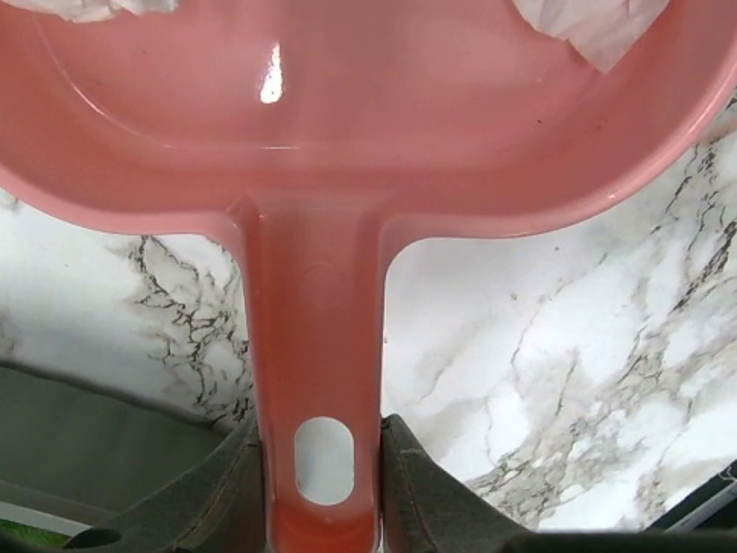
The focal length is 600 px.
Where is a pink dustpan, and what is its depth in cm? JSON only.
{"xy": [316, 123], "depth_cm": 12.8}
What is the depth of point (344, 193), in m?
0.11
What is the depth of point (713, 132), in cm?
13.8
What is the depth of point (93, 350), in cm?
20.5
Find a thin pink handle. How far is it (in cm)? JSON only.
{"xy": [313, 271], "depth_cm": 11.2}
